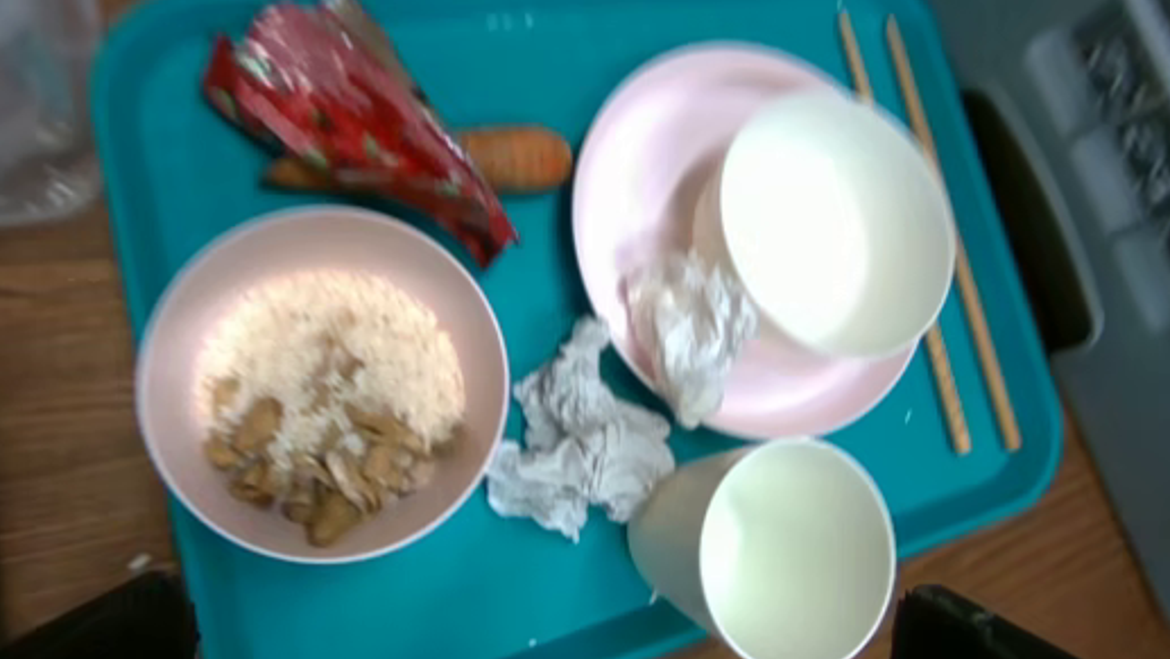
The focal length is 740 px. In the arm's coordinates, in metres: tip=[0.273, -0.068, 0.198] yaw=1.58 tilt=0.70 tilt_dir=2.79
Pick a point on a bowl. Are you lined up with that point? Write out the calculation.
Bowl: at (329, 236)
Going straight down, the gripper lands at: (406, 536)
Offset right in the picture ≈ -0.031 m
Offset up in the picture ≈ 0.104 m
Picture right, in the arm's axes = (cos(yaw), sin(yaw)) = (cos(1.58), sin(1.58)) = (-0.009, 1.000)
Picture up, in the arm's axes = (-sin(yaw), cos(yaw)) = (-1.000, -0.009)
Move = offset right * picture right + offset up * picture up = -0.031 * (-0.009, 1.000) + 0.104 * (-1.000, -0.009) = (-0.104, -0.032) m
New position = tip + move = (0.273, -0.068) + (-0.104, -0.032) = (0.169, -0.100) m
Length of the move = sqrt((-0.104)^2 + (-0.032)^2) = 0.109 m
Lined up (within 0.02 m)? 0.109 >= 0.02, so no
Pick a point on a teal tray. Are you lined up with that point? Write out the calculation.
Teal tray: at (365, 655)
Going straight down, the gripper lands at: (406, 536)
Offset right in the picture ≈ -0.008 m
Offset up in the picture ≈ -0.047 m
Picture right, in the arm's axes = (cos(yaw), sin(yaw)) = (cos(1.58), sin(1.58)) = (-0.009, 1.000)
Picture up, in the arm's axes = (-sin(yaw), cos(yaw)) = (-1.000, -0.009)
Move = offset right * picture right + offset up * picture up = -0.008 * (-0.009, 1.000) + (-0.047) * (-1.000, -0.009) = (0.047, -0.008) m
New position = tip + move = (0.273, -0.068) + (0.047, -0.008) = (0.320, -0.076) m
Length of the move = sqrt(0.047^2 + (-0.008)^2) = 0.048 m
Lined up (within 0.02 m)? 0.048 >= 0.02, so no
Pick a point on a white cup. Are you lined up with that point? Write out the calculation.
White cup: at (761, 533)
Going straight down, the gripper lands at: (406, 536)
Offset right in the picture ≈ 0.146 m
Offset up in the picture ≈ -0.001 m
Picture right, in the arm's axes = (cos(yaw), sin(yaw)) = (cos(1.58), sin(1.58)) = (-0.009, 1.000)
Picture up, in the arm's axes = (-sin(yaw), cos(yaw)) = (-1.000, -0.009)
Move = offset right * picture right + offset up * picture up = 0.146 * (-0.009, 1.000) + (-0.001) * (-1.000, -0.009) = (0.000, 0.146) m
New position = tip + move = (0.273, -0.068) + (0.000, 0.146) = (0.273, 0.078) m
Length of the move = sqrt(0.000^2 + 0.146^2) = 0.146 m
Lined up (within 0.02 m)? 0.146 >= 0.02, so no
